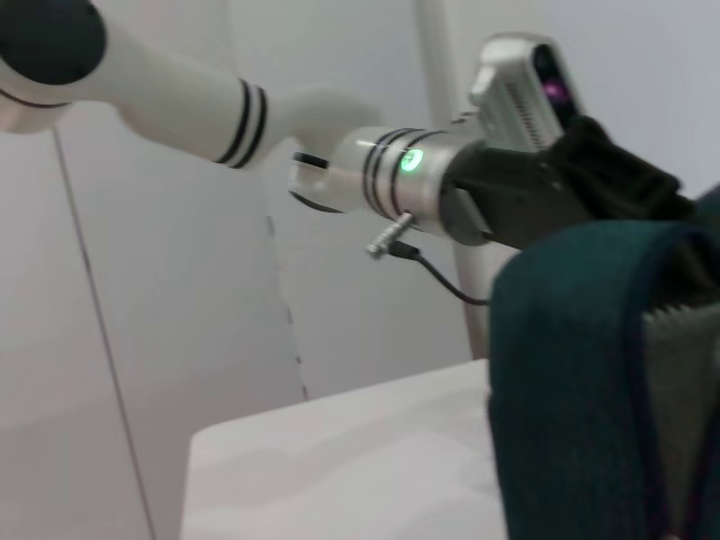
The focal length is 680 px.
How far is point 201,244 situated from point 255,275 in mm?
136

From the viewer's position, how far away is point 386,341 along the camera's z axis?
160.7 centimetres

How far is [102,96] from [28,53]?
0.158ft

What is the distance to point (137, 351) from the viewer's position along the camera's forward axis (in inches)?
59.55

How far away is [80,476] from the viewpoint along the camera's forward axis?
4.930 ft

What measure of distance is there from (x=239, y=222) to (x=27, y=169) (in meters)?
0.44

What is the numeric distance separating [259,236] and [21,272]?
0.50 meters

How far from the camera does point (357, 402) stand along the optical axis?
68.1 cm

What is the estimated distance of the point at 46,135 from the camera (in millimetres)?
1427

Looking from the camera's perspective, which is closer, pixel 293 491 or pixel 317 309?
pixel 293 491

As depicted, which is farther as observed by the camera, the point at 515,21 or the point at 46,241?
the point at 46,241

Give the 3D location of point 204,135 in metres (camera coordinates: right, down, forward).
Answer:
(-0.107, -0.089, 0.446)

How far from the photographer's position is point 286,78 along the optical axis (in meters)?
1.44

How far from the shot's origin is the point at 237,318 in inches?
61.05

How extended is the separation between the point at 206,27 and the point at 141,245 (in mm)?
482

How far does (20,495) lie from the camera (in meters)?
1.48

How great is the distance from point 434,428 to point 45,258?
1.15 meters

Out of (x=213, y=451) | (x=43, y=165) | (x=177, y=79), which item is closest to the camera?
(x=177, y=79)

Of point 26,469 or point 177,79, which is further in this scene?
point 26,469

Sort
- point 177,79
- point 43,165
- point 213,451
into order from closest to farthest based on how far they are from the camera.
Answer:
1. point 177,79
2. point 213,451
3. point 43,165

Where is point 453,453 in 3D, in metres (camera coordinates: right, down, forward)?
(0.067, 0.141, 0.530)

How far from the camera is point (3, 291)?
1437 mm

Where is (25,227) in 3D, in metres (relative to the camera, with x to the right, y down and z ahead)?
(-0.715, -0.092, 1.436)
